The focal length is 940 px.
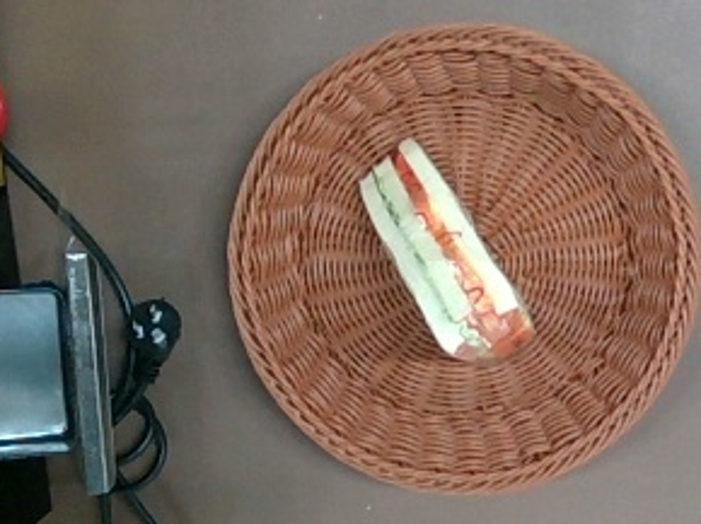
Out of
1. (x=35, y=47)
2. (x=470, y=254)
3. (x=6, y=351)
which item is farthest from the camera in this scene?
(x=35, y=47)

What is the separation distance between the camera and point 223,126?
25.23 inches

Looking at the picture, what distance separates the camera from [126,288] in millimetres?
662

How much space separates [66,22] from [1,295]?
0.182 metres

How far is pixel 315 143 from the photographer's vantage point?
60.6 centimetres

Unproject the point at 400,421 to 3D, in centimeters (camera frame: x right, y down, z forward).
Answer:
(3.4, 10.8, 62.5)

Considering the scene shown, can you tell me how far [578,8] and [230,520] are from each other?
16.72 inches

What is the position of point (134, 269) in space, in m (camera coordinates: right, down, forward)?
(-0.145, 0.007, 0.660)

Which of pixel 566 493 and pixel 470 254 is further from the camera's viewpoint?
pixel 566 493

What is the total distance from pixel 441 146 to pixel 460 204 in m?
0.066

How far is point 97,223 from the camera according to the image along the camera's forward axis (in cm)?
65.9

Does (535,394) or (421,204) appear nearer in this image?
(421,204)

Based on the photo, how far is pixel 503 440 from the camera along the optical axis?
2.003 ft

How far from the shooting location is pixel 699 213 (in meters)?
0.609

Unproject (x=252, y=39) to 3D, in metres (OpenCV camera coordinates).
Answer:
(-0.061, -0.141, 0.632)

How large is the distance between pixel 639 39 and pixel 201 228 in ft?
1.025

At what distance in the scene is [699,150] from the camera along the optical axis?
60.4 centimetres

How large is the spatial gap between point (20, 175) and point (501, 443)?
365 millimetres

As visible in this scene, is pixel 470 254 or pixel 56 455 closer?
pixel 470 254

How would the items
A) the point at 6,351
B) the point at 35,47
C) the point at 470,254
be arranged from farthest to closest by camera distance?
the point at 35,47
the point at 6,351
the point at 470,254

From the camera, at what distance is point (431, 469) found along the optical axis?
0.603m

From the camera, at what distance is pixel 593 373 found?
1.985ft

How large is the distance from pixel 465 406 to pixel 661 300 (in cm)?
14.9
